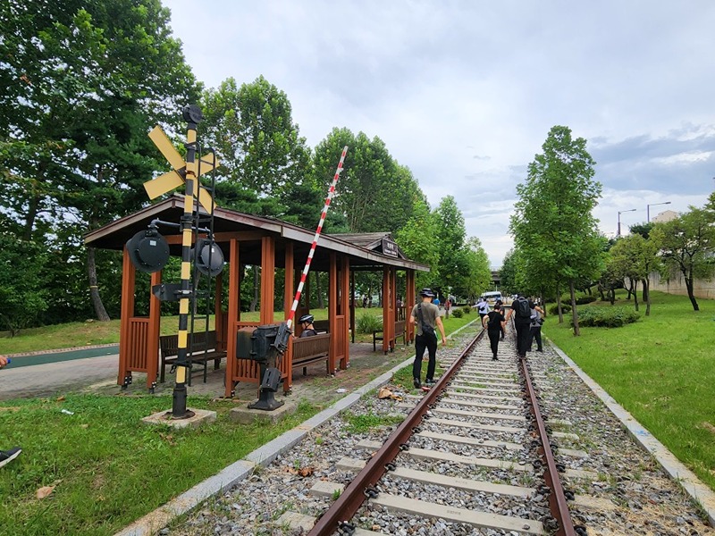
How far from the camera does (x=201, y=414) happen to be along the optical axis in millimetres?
5383

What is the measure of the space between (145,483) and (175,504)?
565 mm

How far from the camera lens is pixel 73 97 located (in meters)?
17.5

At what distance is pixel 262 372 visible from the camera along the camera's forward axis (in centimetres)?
589

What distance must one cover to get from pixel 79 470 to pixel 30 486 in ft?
1.24

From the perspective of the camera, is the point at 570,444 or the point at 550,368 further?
the point at 550,368

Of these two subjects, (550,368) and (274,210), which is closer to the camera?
(550,368)

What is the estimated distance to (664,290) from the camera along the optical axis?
41.0m

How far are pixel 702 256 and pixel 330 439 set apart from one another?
30351 millimetres

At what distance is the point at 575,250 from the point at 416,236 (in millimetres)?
9657

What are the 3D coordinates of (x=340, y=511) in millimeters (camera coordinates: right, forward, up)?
(-127, 3074, -1869)

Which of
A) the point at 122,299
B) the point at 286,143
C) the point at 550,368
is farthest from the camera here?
the point at 286,143

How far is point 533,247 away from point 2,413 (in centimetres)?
1734

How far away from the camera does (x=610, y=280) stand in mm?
34688

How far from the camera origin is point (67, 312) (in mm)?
22016

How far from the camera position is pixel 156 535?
113 inches

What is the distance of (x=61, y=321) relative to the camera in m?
21.7

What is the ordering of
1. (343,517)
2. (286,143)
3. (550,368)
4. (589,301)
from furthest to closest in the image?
(589,301) > (286,143) > (550,368) > (343,517)

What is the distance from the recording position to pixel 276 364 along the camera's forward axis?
657cm

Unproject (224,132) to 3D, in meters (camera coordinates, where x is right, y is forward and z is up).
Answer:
(-9.28, 28.00, 9.46)

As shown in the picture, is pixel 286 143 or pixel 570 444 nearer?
pixel 570 444

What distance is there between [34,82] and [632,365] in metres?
23.7

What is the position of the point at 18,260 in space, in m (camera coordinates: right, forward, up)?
(-12.87, 15.20, 0.29)
